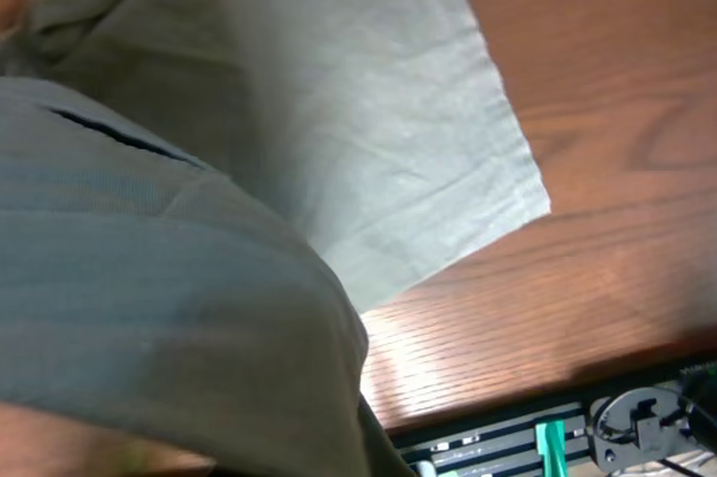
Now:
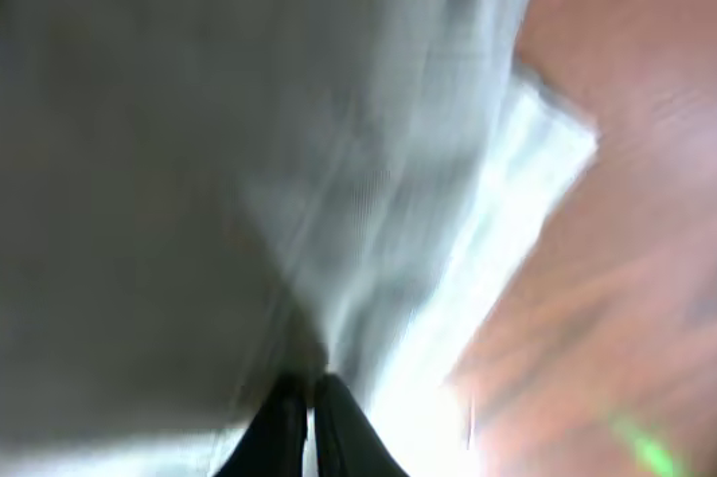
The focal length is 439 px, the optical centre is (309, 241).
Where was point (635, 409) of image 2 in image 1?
[599, 212]
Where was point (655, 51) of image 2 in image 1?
[586, 18]
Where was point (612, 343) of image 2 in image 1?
[580, 157]
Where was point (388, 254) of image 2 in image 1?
[476, 72]
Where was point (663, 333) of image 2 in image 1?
[611, 163]
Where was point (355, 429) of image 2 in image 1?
on the gripper
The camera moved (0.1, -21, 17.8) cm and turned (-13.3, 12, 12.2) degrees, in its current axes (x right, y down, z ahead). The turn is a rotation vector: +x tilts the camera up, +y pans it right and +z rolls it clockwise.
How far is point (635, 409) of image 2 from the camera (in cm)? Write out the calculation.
Same point in image 1: (599, 212)
Lens distortion: small
Without the rotation = (599, 212) rotated by (13.3, -12, -12.2) degrees = (472, 66)
Parallax in y = 66 − 409 = -343 px
Pixels from centre = 66 − 241 = -175 px
Depth = (focal length × move down − pixels from centre × move ahead) ÷ parallax = (439 × (-21) − (-175) × 17.8) ÷ (-343) = (-9219 − (-3115)) ÷ (-343) = -6104 ÷ (-343) = 17.8 cm
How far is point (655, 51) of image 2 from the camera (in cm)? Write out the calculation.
Same point in image 1: (586, 18)
Lens distortion: small
Without the rotation = (586, 18) rotated by (13.3, -12, -12.2) degrees = (440, -149)
Parallax in x = 440 − 655 = -215 px
Pixels from centre = 440 − 309 = 131 px
Depth = (focal length × move right − pixels from centre × move ahead) ÷ parallax = (439 × 0.1 − 131 × 17.8) ÷ (-215) = (43.9 − 2331.8) ÷ (-215) = -2287.9 ÷ (-215) = 10.6 cm
